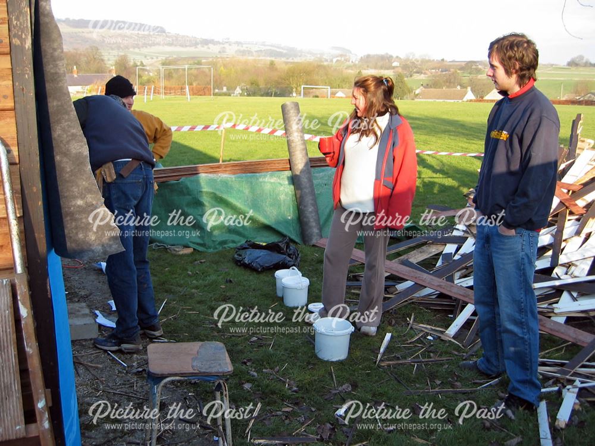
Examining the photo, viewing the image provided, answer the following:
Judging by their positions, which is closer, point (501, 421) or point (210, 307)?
point (501, 421)

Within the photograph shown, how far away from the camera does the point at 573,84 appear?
223 ft

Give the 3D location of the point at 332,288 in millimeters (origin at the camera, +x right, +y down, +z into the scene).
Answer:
(305, 567, 4770)

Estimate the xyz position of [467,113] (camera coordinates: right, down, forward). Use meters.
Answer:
(10.69, -6.87, 34.84)

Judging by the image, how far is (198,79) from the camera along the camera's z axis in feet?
235

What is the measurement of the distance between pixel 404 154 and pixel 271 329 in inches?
76.2

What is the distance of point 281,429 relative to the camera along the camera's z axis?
11.4 ft

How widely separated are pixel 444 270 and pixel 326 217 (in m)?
2.32

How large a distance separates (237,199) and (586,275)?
414cm

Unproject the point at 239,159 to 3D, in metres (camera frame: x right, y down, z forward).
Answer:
(-1.59, -1.76, 15.20)

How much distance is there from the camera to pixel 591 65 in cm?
7894

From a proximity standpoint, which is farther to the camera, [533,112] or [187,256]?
[187,256]

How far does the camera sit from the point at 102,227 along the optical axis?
103 inches

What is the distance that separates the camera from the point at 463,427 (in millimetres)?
3510

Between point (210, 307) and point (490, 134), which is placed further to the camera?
point (210, 307)

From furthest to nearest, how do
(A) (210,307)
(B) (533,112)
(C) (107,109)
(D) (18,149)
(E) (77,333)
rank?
(A) (210,307) → (E) (77,333) → (C) (107,109) → (B) (533,112) → (D) (18,149)

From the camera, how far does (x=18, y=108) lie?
7.31 feet

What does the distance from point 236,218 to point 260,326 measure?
251 cm

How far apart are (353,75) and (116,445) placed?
73.6 metres

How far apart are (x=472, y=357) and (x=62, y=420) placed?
10.4 ft

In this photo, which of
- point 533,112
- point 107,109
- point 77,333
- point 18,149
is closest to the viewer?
point 18,149

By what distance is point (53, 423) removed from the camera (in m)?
2.41

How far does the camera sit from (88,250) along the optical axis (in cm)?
263
